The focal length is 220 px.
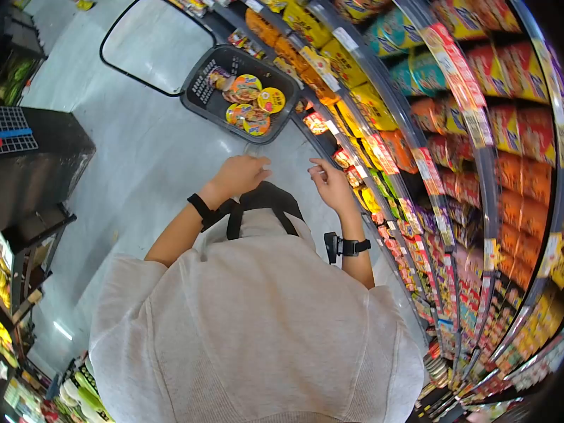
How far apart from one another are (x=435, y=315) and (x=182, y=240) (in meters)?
2.779

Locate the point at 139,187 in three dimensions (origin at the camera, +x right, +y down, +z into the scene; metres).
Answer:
(-0.996, -0.174, 1.284)

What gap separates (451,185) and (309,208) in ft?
3.776

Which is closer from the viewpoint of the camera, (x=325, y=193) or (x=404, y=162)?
(x=325, y=193)

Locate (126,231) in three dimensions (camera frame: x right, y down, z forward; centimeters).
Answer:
(-117.6, 15.2, 133.4)

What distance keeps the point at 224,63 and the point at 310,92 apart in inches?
20.86

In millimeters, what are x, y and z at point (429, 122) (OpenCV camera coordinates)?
(458, -271, 511)

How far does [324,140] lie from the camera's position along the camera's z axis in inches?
54.95

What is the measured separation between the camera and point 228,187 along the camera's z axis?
1.427 feet

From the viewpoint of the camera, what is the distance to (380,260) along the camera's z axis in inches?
82.94

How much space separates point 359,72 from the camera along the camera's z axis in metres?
0.629

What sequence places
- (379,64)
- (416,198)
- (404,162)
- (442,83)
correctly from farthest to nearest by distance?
(416,198) > (404,162) > (379,64) > (442,83)

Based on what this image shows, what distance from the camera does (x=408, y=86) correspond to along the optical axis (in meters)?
0.485

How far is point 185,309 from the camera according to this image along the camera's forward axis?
0.626ft

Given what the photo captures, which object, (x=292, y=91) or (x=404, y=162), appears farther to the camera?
(x=292, y=91)

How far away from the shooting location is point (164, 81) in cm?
117.2

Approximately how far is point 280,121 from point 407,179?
0.688 meters

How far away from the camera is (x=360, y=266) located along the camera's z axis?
17.32 inches

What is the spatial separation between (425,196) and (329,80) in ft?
2.375

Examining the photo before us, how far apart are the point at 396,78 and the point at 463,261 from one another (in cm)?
91.8

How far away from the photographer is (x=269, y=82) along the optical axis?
103.7 centimetres

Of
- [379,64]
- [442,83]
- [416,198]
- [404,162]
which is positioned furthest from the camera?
[416,198]

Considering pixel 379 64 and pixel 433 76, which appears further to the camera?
pixel 379 64
